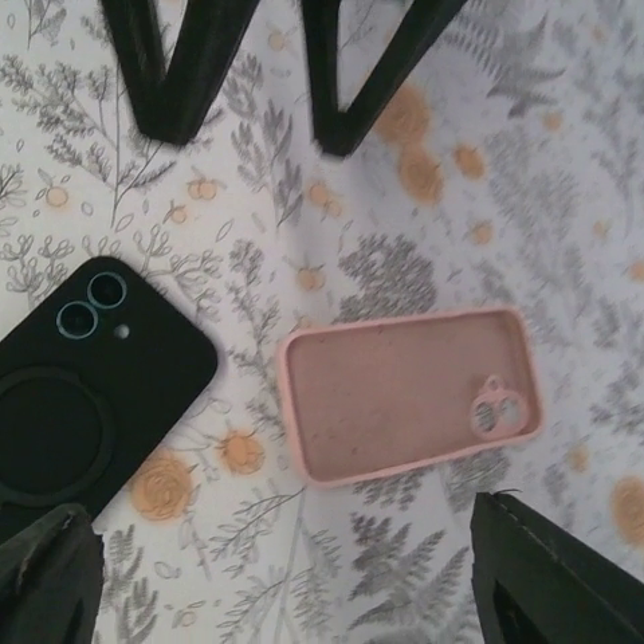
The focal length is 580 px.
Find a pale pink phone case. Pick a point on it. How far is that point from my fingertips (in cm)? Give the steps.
Where the fingertips would meet: pixel (290, 532), depth ≈ 9.5 cm
Pale pink phone case: pixel (408, 389), depth ≈ 30.1 cm
Forward = object depth − fingertip depth = 30.1 − 9.5 = 20.6 cm
Right of the fingertips ≈ 6.6 cm
Down from the fingertips ≈ -0.1 cm
Straight-line distance = √(forward² + right² + down²) = √(20.6² + 6.6² + (-0.1)²) = 21.6 cm
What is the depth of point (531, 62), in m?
0.38
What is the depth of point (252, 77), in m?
0.30
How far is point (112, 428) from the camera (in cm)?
23.7
